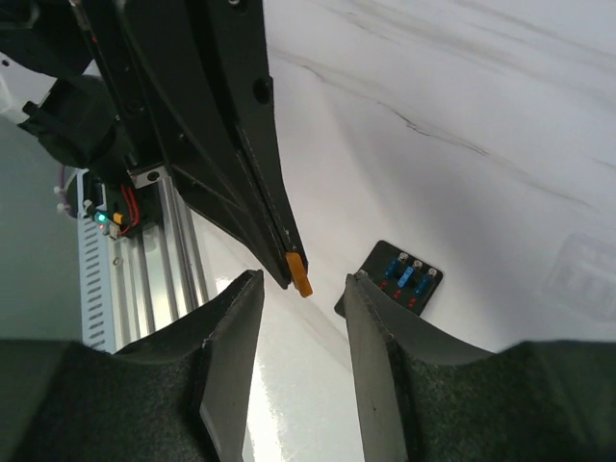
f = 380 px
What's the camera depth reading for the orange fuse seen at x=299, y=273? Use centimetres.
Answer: about 16.0 cm
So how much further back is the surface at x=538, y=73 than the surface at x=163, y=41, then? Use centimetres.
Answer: about 28.1 cm
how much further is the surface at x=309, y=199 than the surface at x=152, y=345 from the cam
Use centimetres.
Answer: about 35.0 cm
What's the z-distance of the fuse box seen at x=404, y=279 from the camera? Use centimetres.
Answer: about 33.1 cm
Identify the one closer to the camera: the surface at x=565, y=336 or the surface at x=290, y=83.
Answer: the surface at x=565, y=336
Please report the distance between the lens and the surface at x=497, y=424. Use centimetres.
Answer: about 3.8 cm
